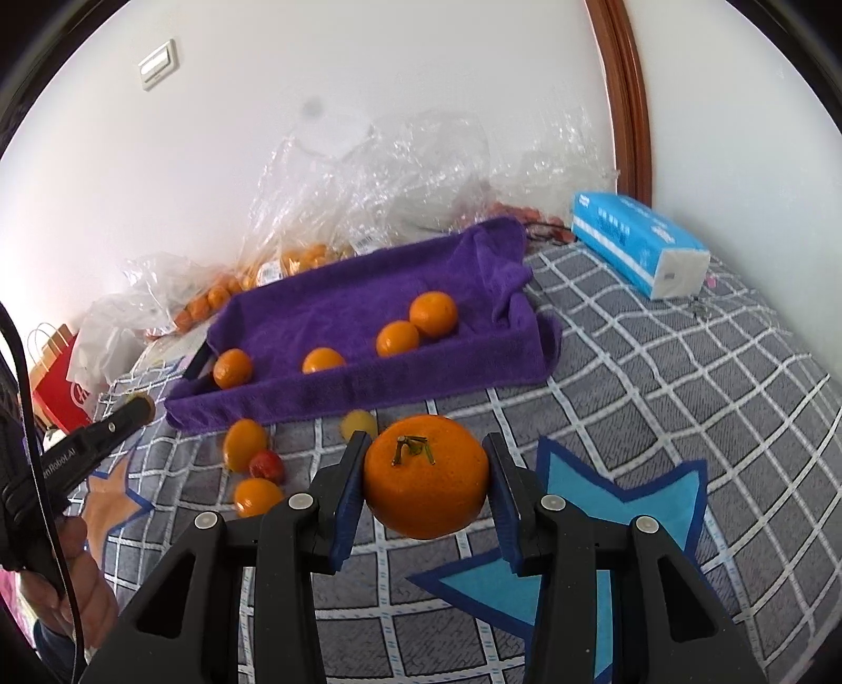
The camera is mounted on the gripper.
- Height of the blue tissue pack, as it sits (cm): 8.0
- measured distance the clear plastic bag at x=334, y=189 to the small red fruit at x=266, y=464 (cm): 39.2
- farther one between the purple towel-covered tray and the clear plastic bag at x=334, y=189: clear plastic bag
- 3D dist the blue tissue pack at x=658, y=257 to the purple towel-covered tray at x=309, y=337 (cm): 33.7
